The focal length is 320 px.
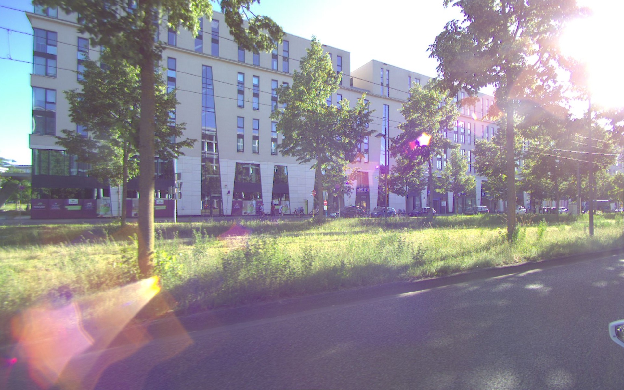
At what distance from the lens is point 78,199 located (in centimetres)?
3357

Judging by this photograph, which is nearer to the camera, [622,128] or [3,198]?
[622,128]

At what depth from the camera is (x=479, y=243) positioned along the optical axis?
28.5 feet

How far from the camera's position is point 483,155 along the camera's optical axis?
2968cm

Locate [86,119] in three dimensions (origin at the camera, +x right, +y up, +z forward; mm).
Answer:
(-9876, 3248, 13863)

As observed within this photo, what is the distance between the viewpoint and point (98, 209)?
3449 centimetres

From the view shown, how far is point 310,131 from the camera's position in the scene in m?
18.1

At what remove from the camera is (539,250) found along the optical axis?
27.0 feet

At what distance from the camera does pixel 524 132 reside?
11.9 m

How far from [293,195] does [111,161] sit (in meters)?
25.7

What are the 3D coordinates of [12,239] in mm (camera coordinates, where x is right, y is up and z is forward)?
(-9829, -1313, 10424)

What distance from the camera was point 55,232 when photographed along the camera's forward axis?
37.8 feet

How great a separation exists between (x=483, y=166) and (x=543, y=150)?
10.2 meters

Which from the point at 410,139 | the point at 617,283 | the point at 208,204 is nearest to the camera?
the point at 617,283

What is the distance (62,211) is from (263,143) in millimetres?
23442

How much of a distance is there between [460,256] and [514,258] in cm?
190

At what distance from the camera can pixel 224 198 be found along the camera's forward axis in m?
41.2

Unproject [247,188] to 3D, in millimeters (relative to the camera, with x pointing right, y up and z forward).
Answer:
(-8995, 1080, 42854)

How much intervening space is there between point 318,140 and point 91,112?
463 inches

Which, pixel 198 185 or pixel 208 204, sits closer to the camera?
pixel 198 185

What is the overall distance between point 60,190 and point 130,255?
3315cm

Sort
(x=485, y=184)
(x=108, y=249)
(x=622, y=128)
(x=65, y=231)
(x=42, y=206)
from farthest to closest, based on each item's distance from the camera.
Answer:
(x=485, y=184)
(x=42, y=206)
(x=622, y=128)
(x=65, y=231)
(x=108, y=249)

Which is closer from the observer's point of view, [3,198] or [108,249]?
[108,249]
